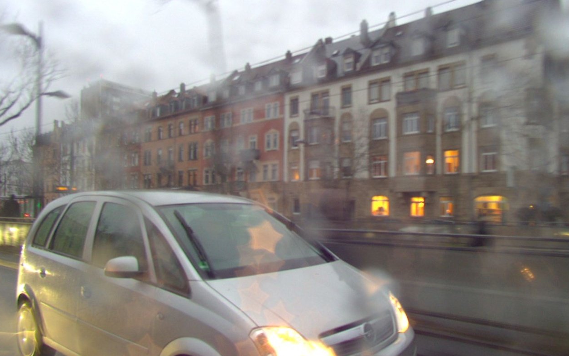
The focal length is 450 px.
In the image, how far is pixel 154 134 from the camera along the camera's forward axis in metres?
68.8

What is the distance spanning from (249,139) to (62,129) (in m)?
23.1

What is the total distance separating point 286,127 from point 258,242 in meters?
46.6

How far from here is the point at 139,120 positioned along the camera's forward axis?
36.4 metres

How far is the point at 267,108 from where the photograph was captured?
53.4 metres

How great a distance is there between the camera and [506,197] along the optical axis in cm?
3435

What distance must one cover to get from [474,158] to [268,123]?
24.0m

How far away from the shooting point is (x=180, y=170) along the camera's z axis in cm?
6376

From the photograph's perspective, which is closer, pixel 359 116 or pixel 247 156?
pixel 359 116

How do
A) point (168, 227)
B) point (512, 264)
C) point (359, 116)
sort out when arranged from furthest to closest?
point (359, 116) → point (512, 264) → point (168, 227)

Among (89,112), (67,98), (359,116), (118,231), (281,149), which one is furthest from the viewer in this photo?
(281,149)

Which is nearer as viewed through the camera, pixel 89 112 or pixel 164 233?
pixel 164 233

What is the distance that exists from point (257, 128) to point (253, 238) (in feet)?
164

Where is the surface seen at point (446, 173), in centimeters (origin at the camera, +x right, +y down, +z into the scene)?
(1366, -34, 3794)

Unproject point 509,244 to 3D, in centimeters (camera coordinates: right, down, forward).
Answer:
(792, 226, 1562)

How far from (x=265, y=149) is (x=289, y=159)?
155 inches

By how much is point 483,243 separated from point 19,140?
4144 centimetres

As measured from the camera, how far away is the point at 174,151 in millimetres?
64691

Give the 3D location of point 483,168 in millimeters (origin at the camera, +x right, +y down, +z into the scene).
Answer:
(15976, -749, 35946)

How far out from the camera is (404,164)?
3957cm

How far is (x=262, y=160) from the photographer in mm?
52758

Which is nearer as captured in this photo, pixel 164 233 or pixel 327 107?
pixel 164 233

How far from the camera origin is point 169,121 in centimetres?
6636
